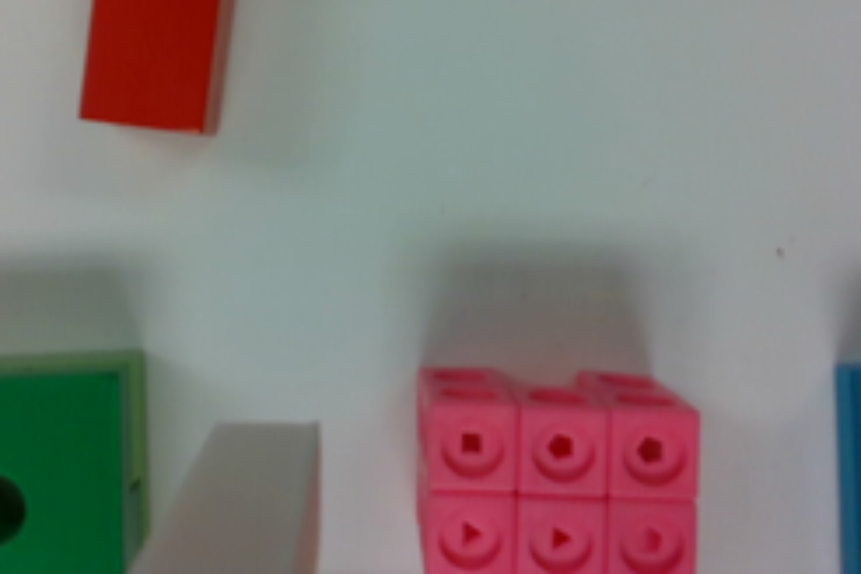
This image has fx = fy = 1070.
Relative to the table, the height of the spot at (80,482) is 30mm.
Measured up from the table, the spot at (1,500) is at 17mm.
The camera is 275mm above the table.
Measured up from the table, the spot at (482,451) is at 38mm.
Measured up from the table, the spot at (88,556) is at 30mm.
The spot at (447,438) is 38mm above the table.
